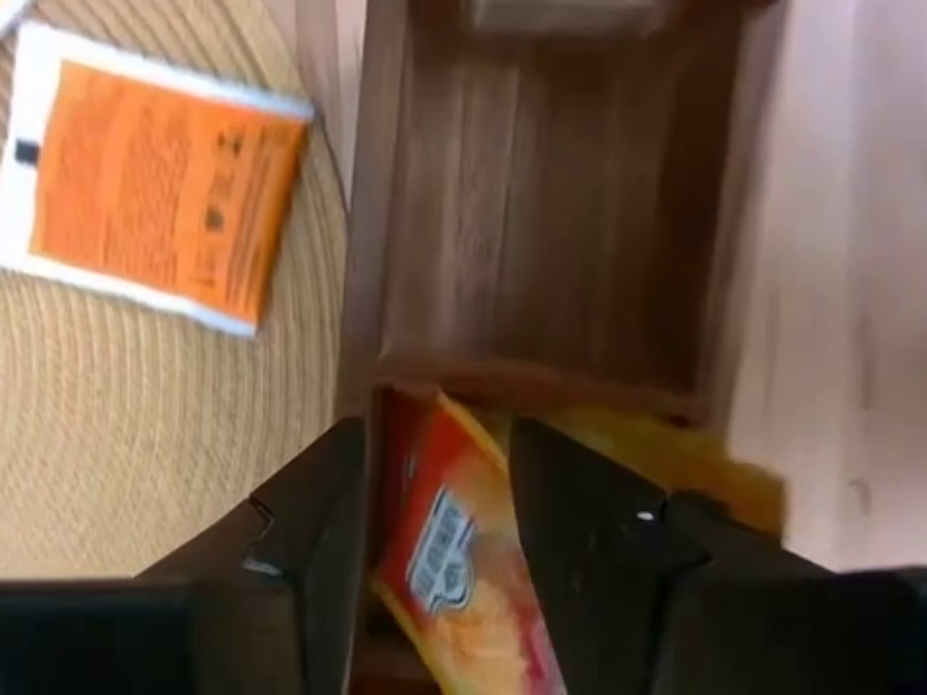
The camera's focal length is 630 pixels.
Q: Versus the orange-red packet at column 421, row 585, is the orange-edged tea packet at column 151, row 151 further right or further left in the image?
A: left
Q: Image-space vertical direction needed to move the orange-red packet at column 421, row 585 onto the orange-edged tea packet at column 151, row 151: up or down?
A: up
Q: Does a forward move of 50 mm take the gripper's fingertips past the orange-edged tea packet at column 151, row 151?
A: no
